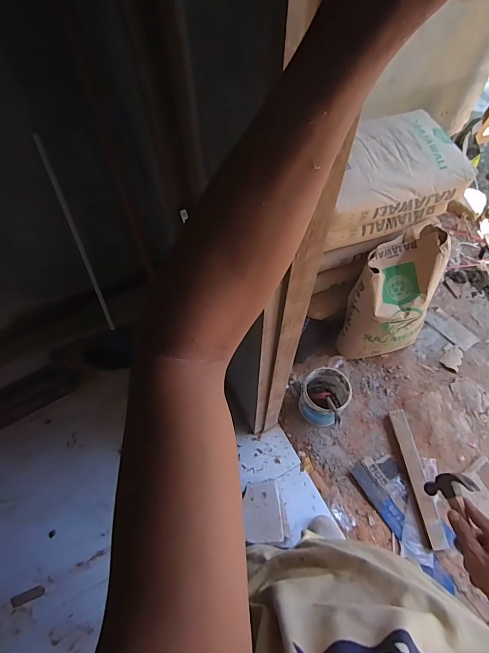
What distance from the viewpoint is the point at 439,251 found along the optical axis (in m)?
1.337

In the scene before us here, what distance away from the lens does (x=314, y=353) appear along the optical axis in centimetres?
172.8

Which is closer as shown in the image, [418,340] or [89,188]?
[89,188]

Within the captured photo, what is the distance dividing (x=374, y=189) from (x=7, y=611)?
73.01 inches

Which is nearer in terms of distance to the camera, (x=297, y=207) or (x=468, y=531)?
(x=297, y=207)

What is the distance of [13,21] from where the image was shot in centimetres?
101.4

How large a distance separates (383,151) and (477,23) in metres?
1.017

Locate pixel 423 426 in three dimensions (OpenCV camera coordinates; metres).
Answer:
(0.717, 0.399, 1.482)

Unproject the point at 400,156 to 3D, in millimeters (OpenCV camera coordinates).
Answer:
(511, -556, 1211)

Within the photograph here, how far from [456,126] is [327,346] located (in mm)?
1401

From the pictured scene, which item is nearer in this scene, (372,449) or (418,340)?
(372,449)

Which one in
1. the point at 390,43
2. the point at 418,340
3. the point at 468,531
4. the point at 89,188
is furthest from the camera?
the point at 418,340

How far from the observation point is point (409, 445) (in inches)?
57.17

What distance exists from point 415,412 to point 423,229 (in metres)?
0.724

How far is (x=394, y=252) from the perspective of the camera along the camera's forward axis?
1.415 m

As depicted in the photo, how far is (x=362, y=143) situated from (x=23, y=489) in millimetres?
1732

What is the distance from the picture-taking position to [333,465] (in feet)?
4.759

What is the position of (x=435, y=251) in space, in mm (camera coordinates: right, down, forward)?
(693, -272, 1347)

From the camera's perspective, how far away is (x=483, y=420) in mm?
1478

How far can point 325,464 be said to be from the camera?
1.454 m

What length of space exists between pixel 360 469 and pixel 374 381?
380 mm

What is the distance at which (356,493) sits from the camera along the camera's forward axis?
1401mm

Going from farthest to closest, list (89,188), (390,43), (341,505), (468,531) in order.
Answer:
1. (341,505)
2. (89,188)
3. (468,531)
4. (390,43)
